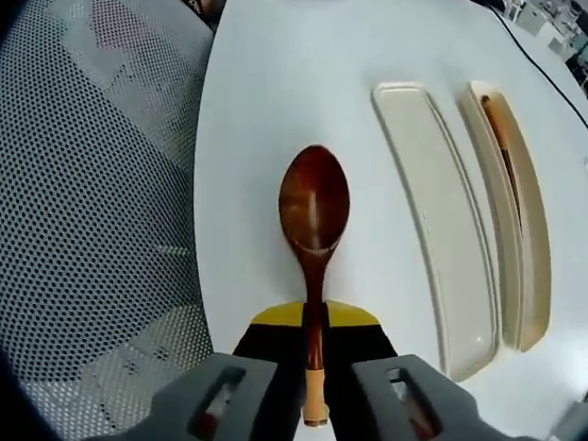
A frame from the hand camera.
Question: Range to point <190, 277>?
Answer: 6.0 inches

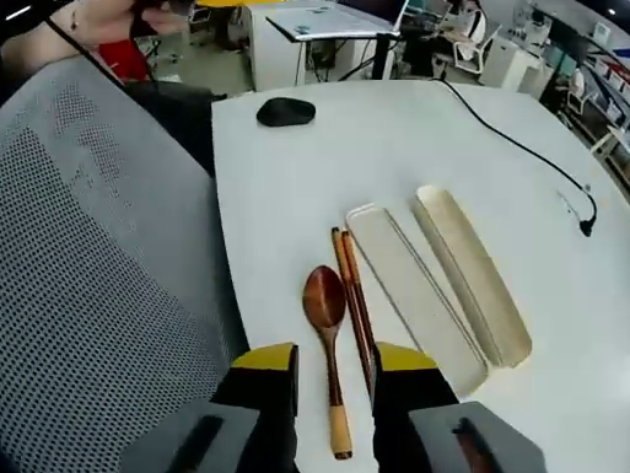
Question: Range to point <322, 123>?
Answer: 16.1 inches

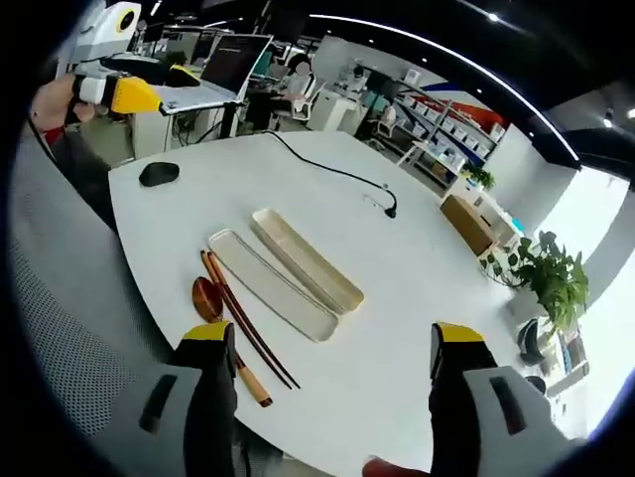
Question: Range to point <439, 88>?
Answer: 161.0 inches

